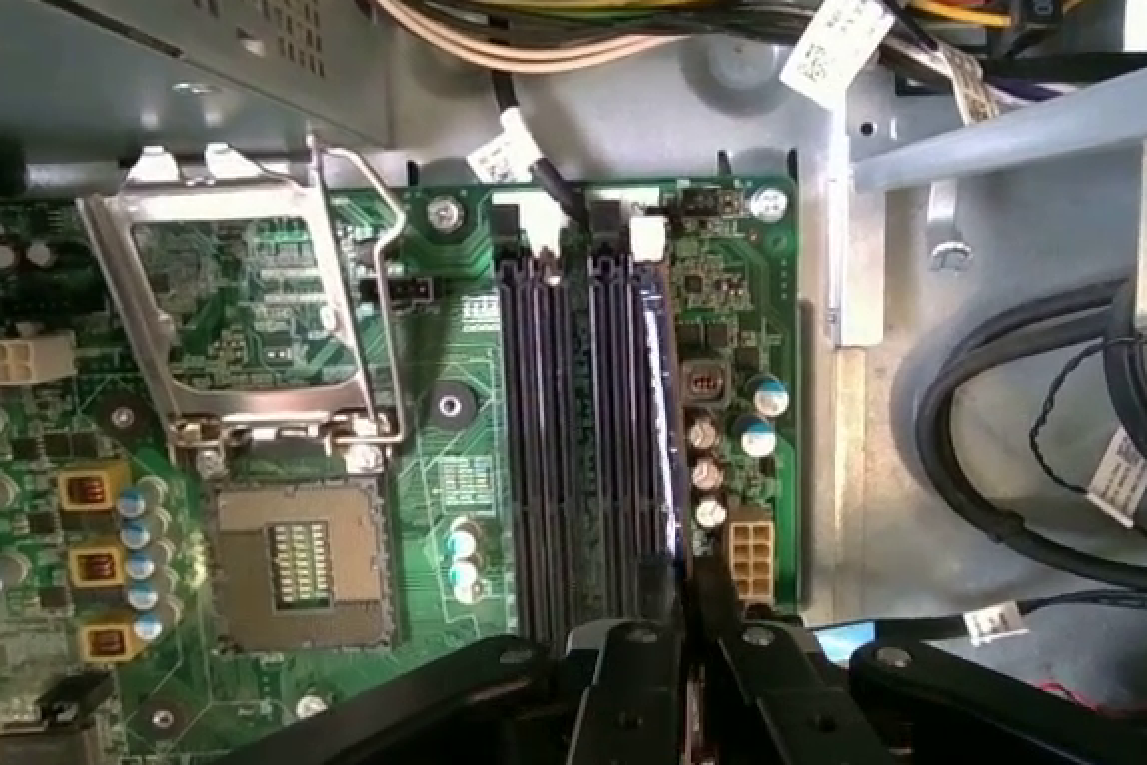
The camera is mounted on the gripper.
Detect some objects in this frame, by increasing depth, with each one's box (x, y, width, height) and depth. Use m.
1. cylindrical capacitor: [24, 240, 34, 28], 0.161 m
2. cylindrical capacitor: [687, 415, 34, 36], 0.173 m
3. black memory slot: [496, 256, 85, 389], 0.174 m
4. cylindrical capacitor: [691, 457, 34, 36], 0.174 m
5. cylindrical capacitor: [693, 497, 36, 34], 0.175 m
6. cylindrical capacitor: [749, 374, 42, 45], 0.176 m
7. metal CPU socket bracket: [78, 146, 330, 331], 0.176 m
8. cylindrical capacitor: [735, 415, 42, 44], 0.177 m
9. cylindrical capacitor: [126, 539, 48, 42], 0.177 m
10. cylindrical capacitor: [132, 597, 50, 46], 0.180 m
11. cylindrical capacitor: [446, 519, 34, 42], 0.186 m
12. cylindrical capacitor: [448, 559, 32, 30], 0.188 m

